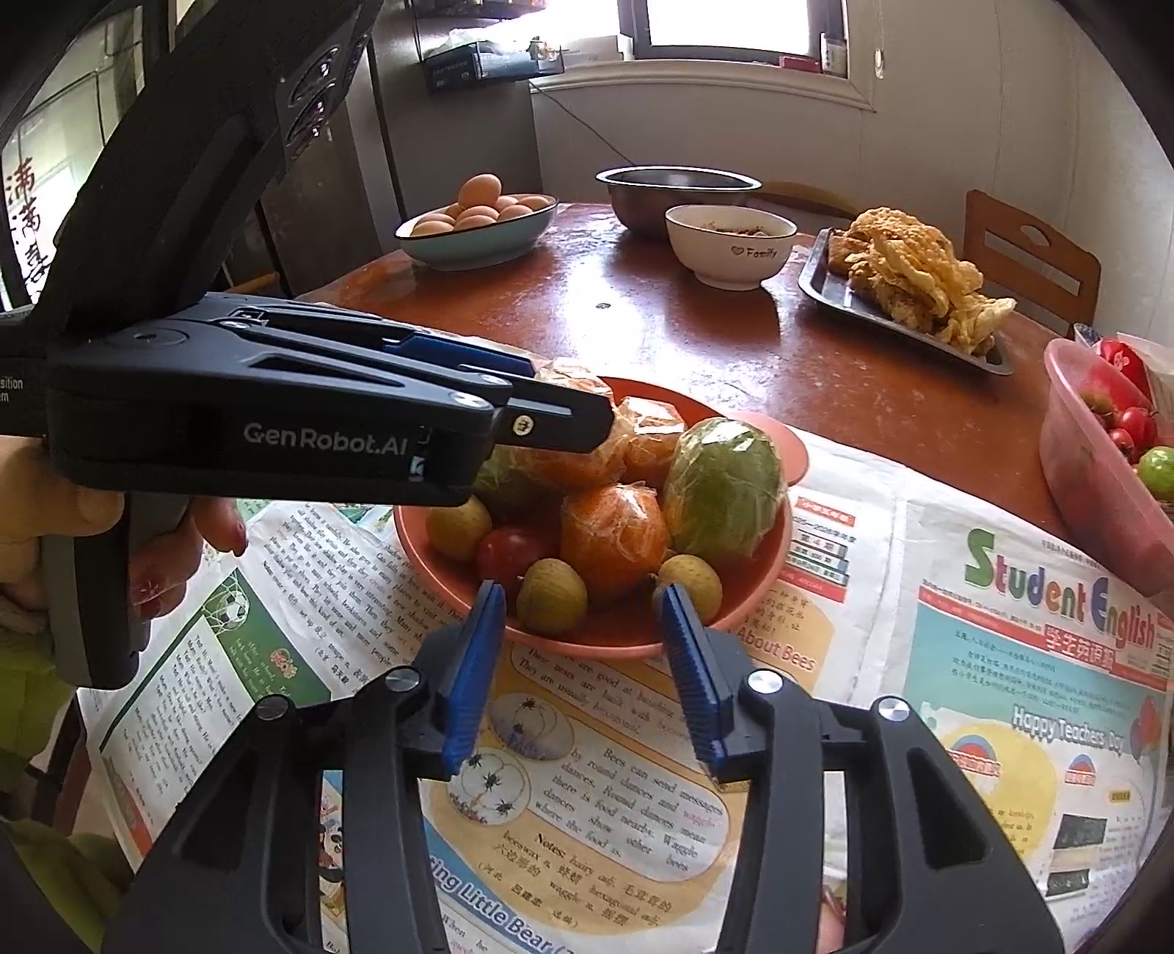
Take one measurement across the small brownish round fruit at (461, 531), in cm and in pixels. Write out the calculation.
Physical size ~ 2.5 cm
Endpoints: (429, 540), (492, 523)
Apparent size = sqrt((492 - 429)**2 + (540 - 523)**2) = 65 px
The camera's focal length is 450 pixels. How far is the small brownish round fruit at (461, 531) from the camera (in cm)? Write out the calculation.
Depth = focal length * physical size / apparent size = 450 * 2.5 / 65 = 17.3 cm
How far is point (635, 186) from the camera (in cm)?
37.8
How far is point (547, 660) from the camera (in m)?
0.150
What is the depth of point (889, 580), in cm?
15.2
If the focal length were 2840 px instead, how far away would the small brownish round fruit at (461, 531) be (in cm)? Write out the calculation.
Depth = focal length * physical size / apparent size = 2840 * 2.5 / 65 = 109.2 cm
